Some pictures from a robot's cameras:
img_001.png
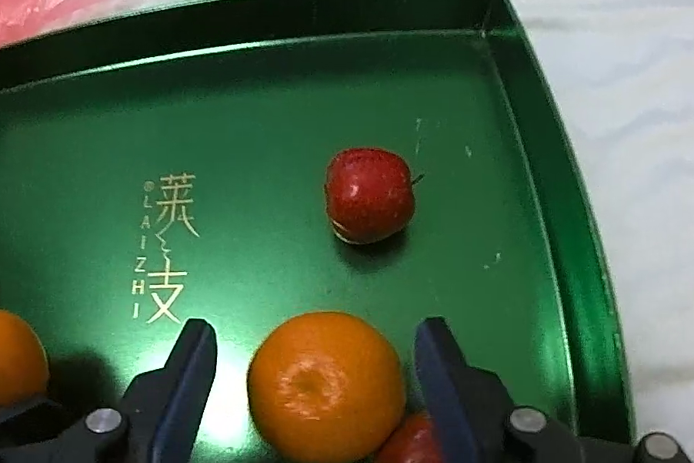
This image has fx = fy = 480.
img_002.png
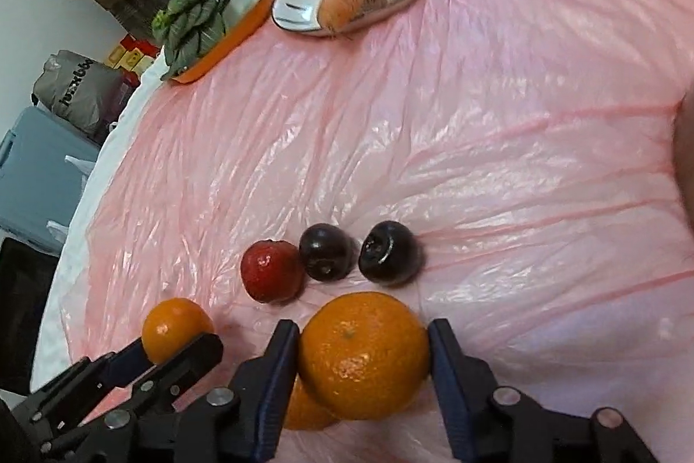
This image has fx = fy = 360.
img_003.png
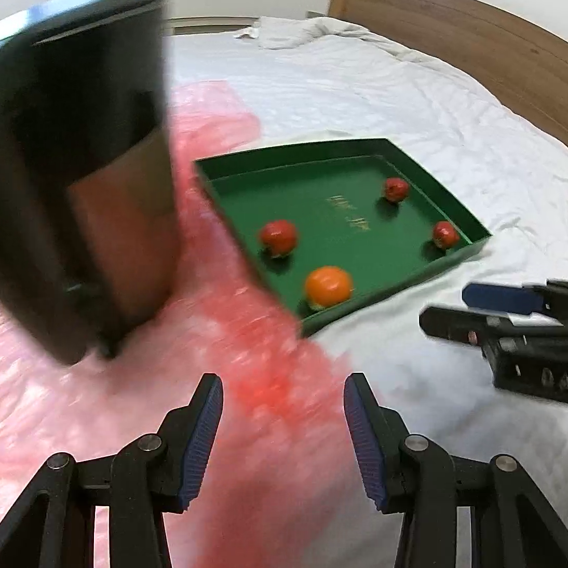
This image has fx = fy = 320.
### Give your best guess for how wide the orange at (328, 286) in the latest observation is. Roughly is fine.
roughly 4 centimetres

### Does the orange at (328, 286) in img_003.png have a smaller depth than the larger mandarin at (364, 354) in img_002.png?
no

